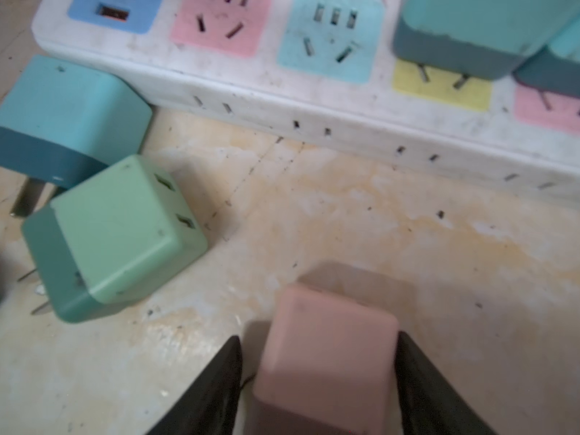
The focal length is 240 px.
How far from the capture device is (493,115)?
0.077 meters

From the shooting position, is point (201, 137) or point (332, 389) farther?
point (201, 137)

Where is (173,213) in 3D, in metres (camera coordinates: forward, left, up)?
(0.093, 0.042, 0.001)

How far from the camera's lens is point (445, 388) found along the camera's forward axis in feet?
0.219

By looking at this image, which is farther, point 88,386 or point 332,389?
point 88,386

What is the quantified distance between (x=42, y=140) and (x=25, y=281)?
63 mm

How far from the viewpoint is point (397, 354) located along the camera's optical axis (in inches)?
3.50

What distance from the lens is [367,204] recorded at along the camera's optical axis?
10.6 centimetres

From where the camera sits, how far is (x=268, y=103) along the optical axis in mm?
92

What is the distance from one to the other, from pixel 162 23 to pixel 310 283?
0.111 m

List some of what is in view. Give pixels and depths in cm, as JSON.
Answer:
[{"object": "mint plug", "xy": [119, 234], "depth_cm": 8.8}, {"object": "pale pink plug", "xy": [329, 350], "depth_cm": 7.4}, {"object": "teal plug", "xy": [63, 114], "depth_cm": 9.9}]

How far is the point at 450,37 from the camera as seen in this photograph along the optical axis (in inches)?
2.76

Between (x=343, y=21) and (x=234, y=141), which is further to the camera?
(x=234, y=141)

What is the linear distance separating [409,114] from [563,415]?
0.122m

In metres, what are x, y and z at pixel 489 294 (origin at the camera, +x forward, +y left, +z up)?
(0.094, -0.083, -0.030)

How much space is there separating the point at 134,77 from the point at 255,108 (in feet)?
0.167

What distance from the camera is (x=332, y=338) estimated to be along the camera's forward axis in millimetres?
75

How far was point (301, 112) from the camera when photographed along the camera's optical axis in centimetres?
9.1
